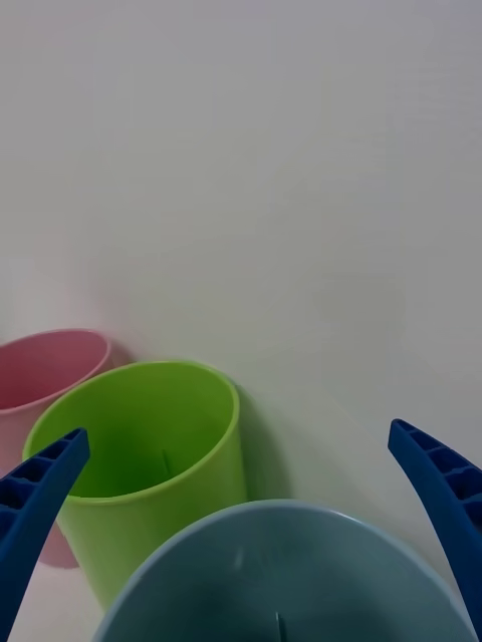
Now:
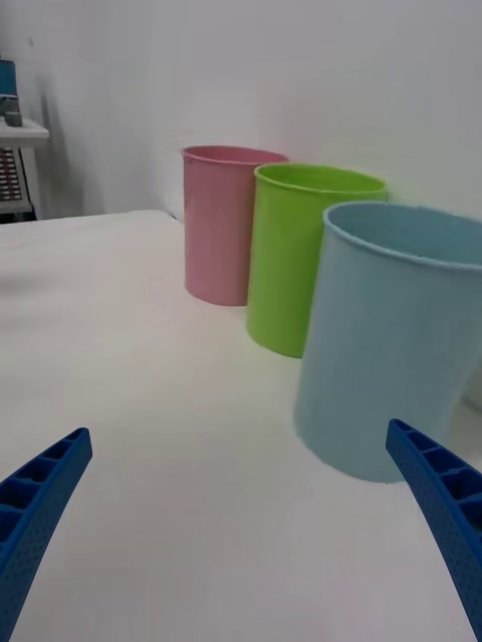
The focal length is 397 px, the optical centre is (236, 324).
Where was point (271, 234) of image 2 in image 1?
[77, 542]
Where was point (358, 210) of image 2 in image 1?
[174, 555]
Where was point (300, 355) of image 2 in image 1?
out of view
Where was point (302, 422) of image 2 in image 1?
out of view
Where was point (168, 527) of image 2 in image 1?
out of view
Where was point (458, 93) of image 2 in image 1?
[286, 280]
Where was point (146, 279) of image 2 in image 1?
out of view
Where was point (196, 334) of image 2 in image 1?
out of view
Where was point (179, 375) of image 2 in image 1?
out of view
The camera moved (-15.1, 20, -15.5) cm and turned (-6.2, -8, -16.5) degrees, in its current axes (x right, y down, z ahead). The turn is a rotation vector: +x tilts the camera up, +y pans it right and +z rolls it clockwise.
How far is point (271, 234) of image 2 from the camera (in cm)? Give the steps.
Match in image 1: (77, 542)
Lens distortion: small
Without the rotation = (77, 542) rotated by (6.2, 8, 16.5) degrees = (100, 440)
Parallax in y = 440 − 234 = 206 px
Pixels from centre = 440 − 324 = 116 px
Depth = (focal length × move down − pixels from centre × move ahead) ÷ parallax = (397 × 20 − 116 × (-15.5)) ÷ 206 = (7940 − (-1798)) ÷ 206 = 9738 ÷ 206 = 47.3 cm
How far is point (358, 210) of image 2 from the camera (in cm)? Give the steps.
Match in image 1: (174, 555)
Lens distortion: small
Without the rotation = (174, 555) rotated by (6.2, 8, 16.5) degrees = (179, 480)
Parallax in y = 480 − 210 = 270 px
Pixels from centre = 480 − 324 = 156 px
Depth = (focal length × move down − pixels from centre × move ahead) ÷ parallax = (397 × 20 − 156 × (-15.5)) ÷ 270 = (7940 − (-2418)) ÷ 270 = 10358 ÷ 270 = 38.4 cm
